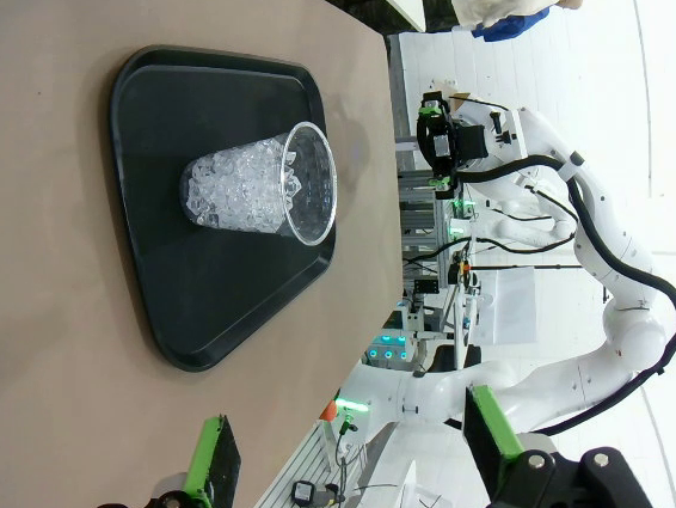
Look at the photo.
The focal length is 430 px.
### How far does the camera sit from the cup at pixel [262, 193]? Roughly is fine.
Close to 30 centimetres.

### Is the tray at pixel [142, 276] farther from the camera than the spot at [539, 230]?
No

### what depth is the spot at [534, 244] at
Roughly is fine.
I'd say 219 centimetres.

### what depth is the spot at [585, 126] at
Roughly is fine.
The camera is 341 centimetres from the spot at [585, 126].

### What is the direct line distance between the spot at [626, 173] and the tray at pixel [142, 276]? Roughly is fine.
About 426 centimetres, straight-line.

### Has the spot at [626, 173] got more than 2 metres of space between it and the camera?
Yes

